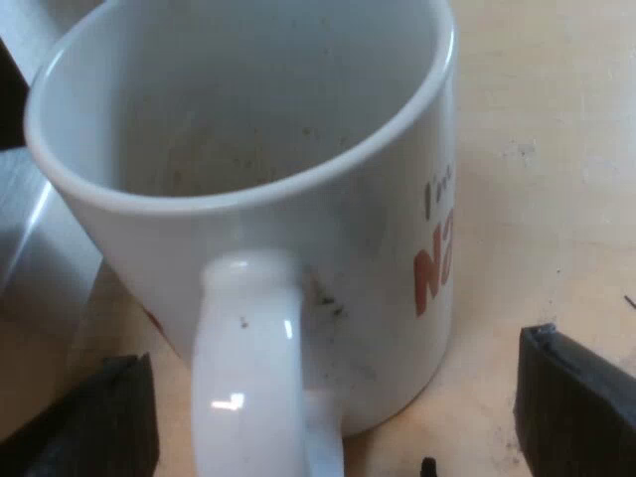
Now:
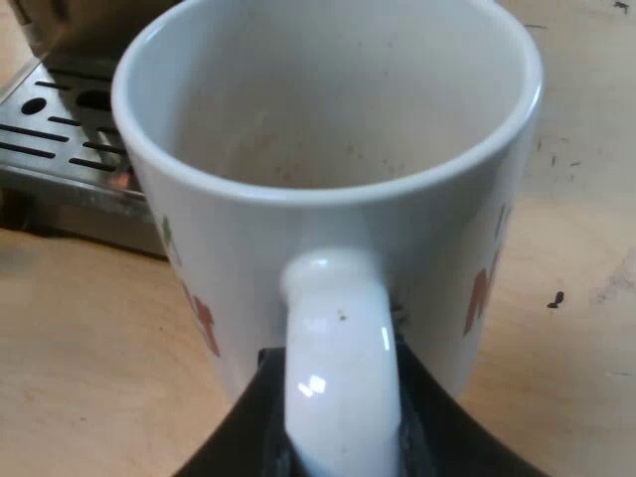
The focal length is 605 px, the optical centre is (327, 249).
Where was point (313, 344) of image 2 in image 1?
moved
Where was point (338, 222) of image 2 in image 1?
moved
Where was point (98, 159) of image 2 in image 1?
out of view
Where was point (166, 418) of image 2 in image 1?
out of view
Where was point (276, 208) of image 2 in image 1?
moved
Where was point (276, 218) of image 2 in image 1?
moved
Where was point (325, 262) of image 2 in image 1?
moved
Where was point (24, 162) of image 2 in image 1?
out of view
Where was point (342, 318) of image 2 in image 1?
moved
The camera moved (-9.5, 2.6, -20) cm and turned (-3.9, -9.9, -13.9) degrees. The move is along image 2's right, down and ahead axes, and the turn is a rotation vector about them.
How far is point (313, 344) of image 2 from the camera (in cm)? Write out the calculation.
Same point in image 1: it moved, so can't triangulate
Depth ≈ 9.2 cm
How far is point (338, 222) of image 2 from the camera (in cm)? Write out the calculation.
Same point in image 1: it moved, so can't triangulate
Depth ≈ 10.1 cm
